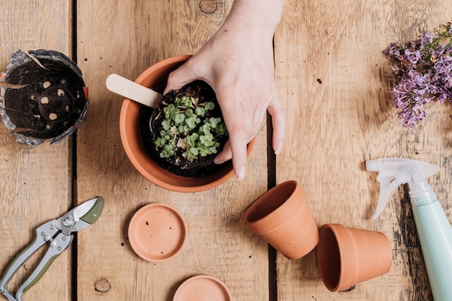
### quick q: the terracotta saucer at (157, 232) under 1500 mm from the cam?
Yes.

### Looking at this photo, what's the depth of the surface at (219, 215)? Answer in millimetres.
884

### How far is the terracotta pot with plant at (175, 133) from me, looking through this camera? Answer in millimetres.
755

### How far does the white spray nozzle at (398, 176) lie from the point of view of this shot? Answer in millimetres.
884

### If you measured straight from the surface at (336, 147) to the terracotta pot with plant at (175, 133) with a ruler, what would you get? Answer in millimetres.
254

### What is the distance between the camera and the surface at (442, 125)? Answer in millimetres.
898

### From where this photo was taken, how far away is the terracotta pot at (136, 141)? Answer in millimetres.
803

